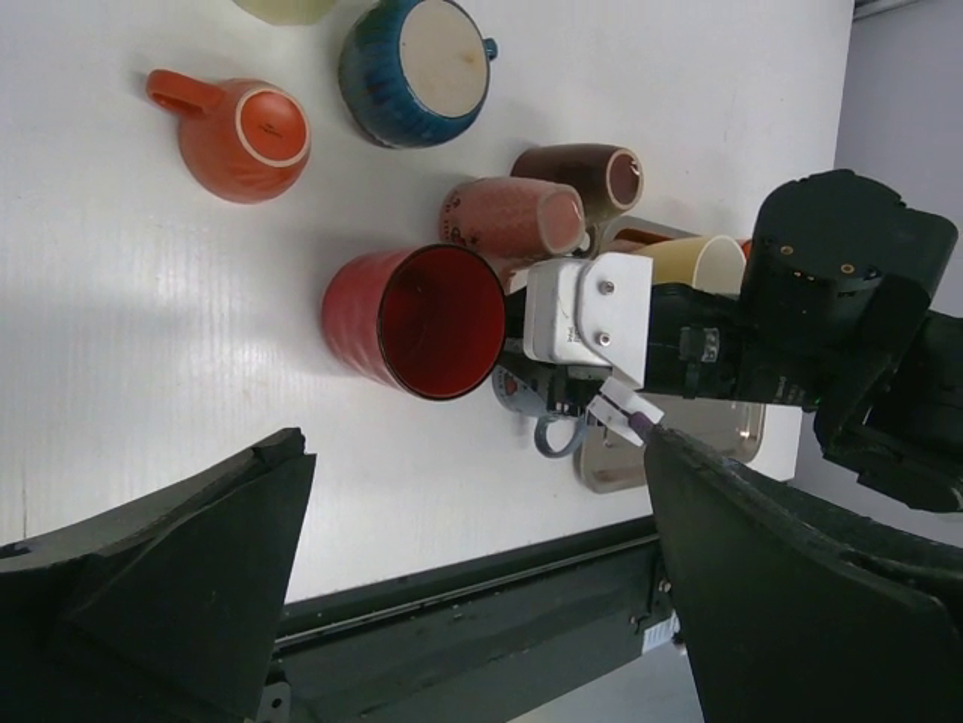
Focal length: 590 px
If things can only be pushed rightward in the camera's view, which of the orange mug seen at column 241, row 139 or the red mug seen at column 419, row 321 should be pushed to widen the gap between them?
the red mug
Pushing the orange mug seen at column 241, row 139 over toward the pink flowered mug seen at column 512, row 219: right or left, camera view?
right
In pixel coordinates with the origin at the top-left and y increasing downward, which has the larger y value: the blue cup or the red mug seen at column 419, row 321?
the red mug
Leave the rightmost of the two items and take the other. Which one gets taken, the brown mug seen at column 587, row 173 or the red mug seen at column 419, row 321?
the red mug
